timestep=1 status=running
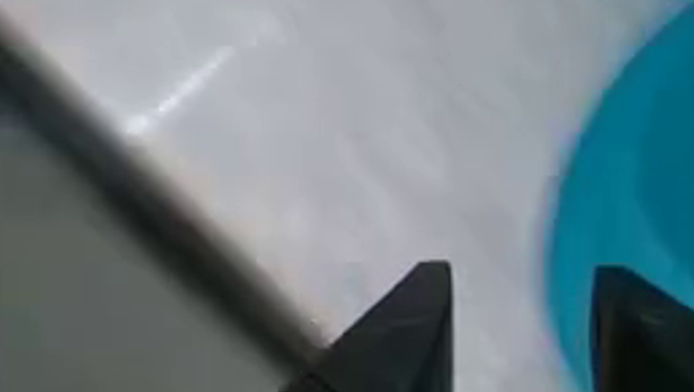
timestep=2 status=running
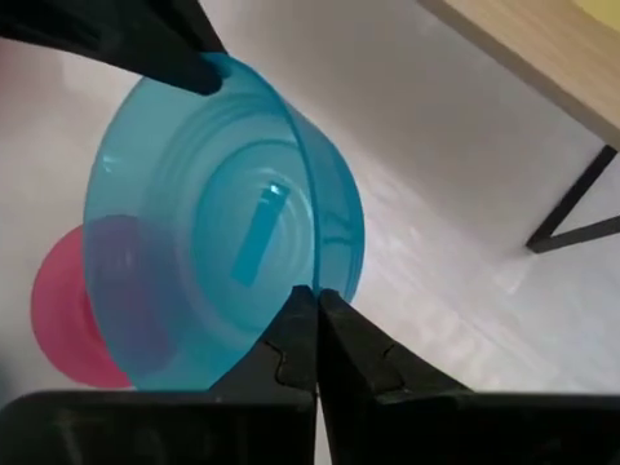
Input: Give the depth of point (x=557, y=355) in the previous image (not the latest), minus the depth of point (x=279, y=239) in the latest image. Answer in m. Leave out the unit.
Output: 0.043
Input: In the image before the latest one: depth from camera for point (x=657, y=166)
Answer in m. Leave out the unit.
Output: 0.172
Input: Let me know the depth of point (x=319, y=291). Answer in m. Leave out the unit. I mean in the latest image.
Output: 0.102
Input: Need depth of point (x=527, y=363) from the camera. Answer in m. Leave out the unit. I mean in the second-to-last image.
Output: 0.208
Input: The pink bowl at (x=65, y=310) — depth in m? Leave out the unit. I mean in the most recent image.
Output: 0.295
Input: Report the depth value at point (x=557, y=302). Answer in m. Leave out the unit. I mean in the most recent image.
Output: 0.343
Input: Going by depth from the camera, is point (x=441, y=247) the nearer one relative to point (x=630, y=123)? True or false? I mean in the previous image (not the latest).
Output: False
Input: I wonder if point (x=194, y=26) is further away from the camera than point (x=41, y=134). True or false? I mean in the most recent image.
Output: False
